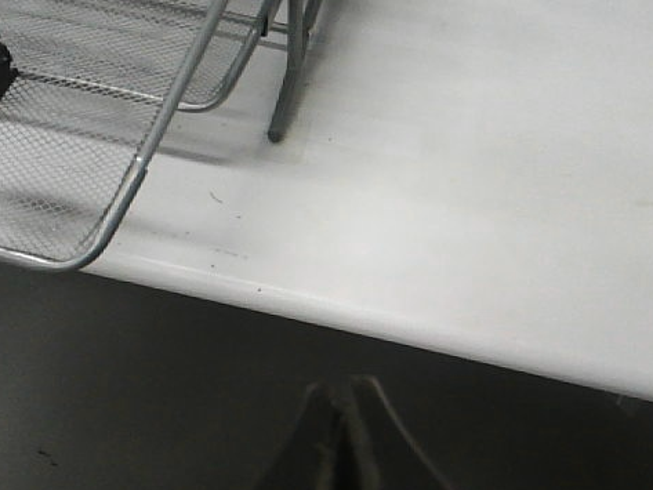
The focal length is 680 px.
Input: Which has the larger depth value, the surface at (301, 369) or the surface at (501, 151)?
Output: the surface at (301, 369)
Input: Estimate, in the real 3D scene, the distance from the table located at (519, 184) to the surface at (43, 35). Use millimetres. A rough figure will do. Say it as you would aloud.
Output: three hundred fifty millimetres
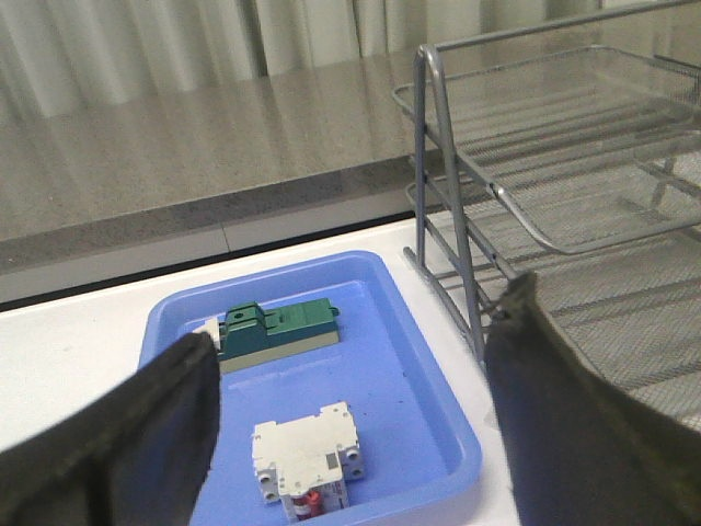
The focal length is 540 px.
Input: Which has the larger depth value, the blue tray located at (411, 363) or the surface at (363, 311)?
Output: the surface at (363, 311)
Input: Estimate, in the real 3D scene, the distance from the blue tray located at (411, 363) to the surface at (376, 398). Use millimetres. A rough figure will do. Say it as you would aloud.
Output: forty-three millimetres
